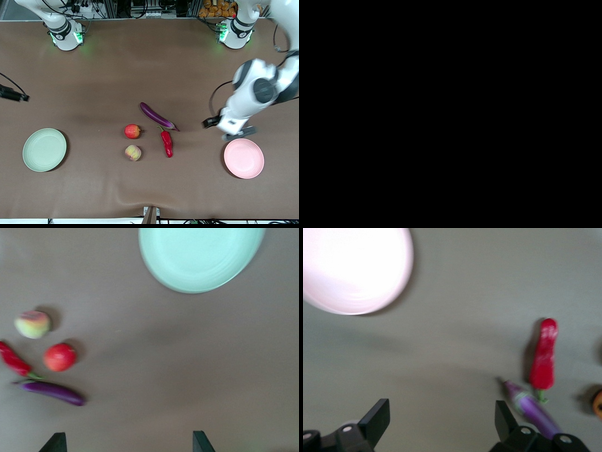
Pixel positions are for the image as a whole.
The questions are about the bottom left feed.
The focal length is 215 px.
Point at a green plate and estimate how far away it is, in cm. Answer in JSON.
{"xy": [200, 254], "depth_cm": 43.1}
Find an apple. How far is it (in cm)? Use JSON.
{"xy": [60, 358], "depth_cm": 55.8}
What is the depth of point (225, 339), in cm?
49.7
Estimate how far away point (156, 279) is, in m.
0.48
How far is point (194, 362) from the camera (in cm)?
53.9
